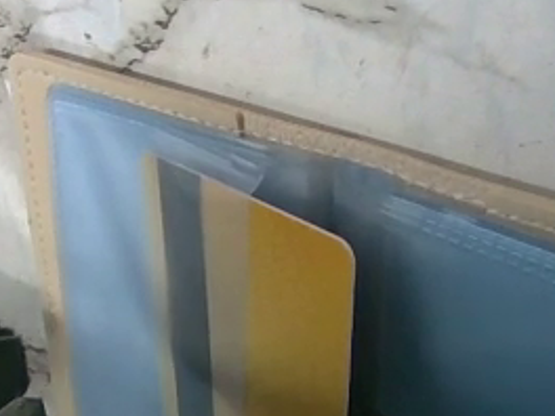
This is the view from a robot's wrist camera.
From where the camera sits, does the surface at (114, 372) lie nearer than the surface at (406, 263)? (yes/no)
No
Can you tell how far the surface at (465, 408) is from the camera (m)?
0.128 m
Checking: how far is the surface at (217, 236) from the surface at (467, 156) (m)?
0.045 m
How far does the camera sit from the surface at (34, 148) (m)?
0.180 m
Give me the range from the camera to the surface at (463, 389). Report lengths in m.
0.127 m
What is the depth value of the surface at (217, 236) (m)?
0.143 m
What depth does the camera see the surface at (467, 156) at (m)?
0.121 m
Now find how far the surface at (465, 408) is from the surface at (114, 372). Report lengths in m.
0.088 m
